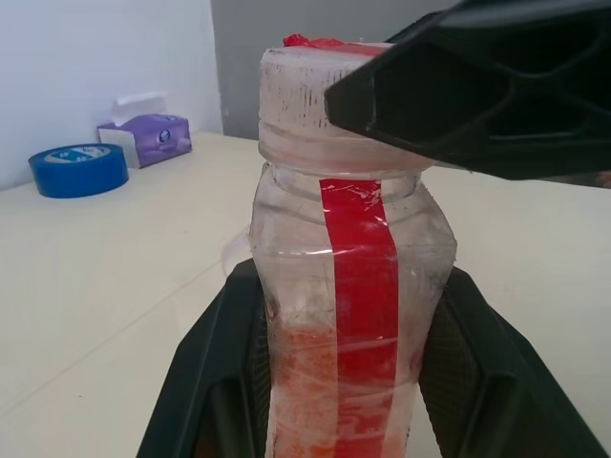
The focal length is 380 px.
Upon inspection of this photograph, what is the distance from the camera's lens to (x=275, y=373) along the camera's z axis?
0.249 feet

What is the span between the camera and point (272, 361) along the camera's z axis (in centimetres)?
7.5

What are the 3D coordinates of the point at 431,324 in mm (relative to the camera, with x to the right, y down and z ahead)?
(24, 18, 72)

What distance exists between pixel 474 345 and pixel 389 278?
0.057ft

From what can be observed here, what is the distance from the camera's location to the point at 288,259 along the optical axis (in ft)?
0.213

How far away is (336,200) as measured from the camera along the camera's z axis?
0.212ft

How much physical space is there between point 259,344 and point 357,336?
1.7 centimetres

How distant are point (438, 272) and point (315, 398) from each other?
35 mm

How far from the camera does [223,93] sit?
851 mm

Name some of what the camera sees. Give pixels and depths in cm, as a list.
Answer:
- drink [314, 383]: 7.3 cm
- bottle [348, 314]: 6.5 cm

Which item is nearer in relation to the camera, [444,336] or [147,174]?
[444,336]

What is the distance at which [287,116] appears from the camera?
0.062 metres

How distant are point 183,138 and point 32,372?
50.6 cm

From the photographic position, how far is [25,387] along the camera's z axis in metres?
0.231

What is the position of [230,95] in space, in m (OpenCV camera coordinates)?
(-0.170, -0.301, 0.845)

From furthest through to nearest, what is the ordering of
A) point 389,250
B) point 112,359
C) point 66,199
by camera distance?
1. point 66,199
2. point 112,359
3. point 389,250

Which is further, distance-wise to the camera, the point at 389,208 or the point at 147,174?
the point at 147,174

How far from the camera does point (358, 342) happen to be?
2.64 inches
